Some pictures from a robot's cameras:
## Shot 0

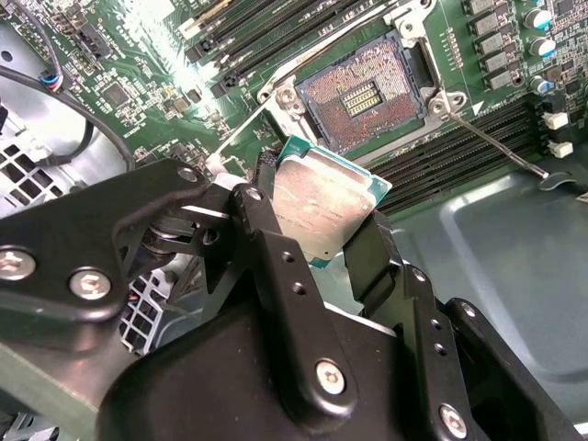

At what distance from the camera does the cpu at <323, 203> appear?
14.7 cm.
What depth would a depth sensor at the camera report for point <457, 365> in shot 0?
8.7 cm.
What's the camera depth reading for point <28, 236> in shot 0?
6.6 cm.
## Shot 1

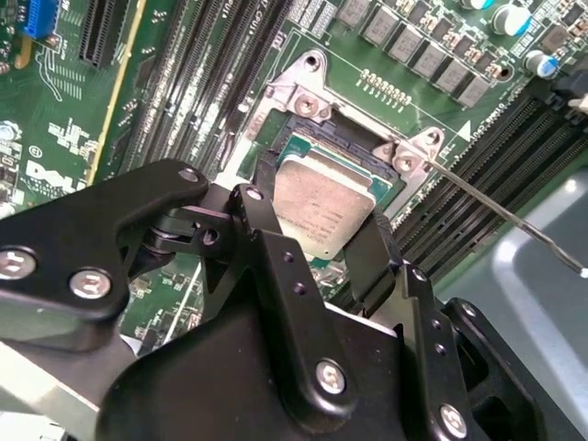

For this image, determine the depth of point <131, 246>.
9.3 cm.
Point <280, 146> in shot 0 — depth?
22.5 cm.
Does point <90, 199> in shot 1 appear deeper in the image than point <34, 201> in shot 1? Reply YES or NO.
NO.
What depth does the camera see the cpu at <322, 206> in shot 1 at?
14.8 cm.
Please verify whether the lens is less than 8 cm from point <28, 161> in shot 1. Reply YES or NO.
NO.
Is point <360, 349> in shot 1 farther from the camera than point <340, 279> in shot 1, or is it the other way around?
Point <340, 279> in shot 1.
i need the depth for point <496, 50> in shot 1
12.6 cm.
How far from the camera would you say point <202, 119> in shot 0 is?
21.6 cm.
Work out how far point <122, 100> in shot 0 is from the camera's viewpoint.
21.0 cm.
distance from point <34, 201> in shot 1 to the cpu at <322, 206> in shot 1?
13.1 cm.
